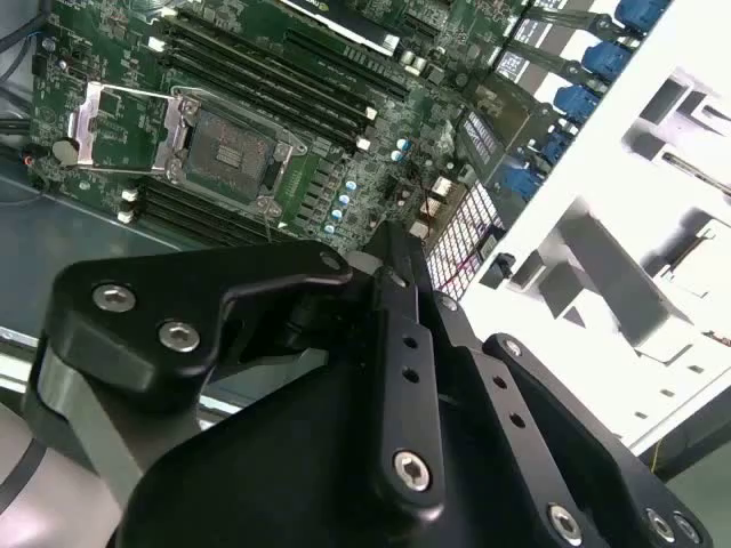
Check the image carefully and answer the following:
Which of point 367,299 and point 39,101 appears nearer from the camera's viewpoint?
point 367,299

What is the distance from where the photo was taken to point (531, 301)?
0.42 meters

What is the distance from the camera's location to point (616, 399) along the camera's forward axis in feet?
1.61

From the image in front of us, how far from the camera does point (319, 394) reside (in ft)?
0.26

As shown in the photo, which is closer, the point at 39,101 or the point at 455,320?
the point at 455,320

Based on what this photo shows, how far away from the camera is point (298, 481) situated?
6.2cm

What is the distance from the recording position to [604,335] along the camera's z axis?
44.1 cm

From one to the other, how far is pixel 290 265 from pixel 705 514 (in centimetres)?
230.8

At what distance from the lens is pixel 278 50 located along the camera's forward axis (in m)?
0.30

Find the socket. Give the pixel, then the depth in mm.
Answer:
[233,153], 339 mm

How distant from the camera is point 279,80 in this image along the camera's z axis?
311 millimetres

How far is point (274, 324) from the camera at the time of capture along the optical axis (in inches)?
4.08

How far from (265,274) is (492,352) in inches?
2.38

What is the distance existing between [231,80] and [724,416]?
207.4 centimetres

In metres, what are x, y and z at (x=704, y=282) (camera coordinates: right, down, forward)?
(0.292, 0.009, 0.383)

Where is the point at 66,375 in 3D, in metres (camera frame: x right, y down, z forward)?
(-0.046, 0.016, 0.070)

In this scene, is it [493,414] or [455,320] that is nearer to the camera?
[493,414]

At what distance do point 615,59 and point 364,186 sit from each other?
198 millimetres
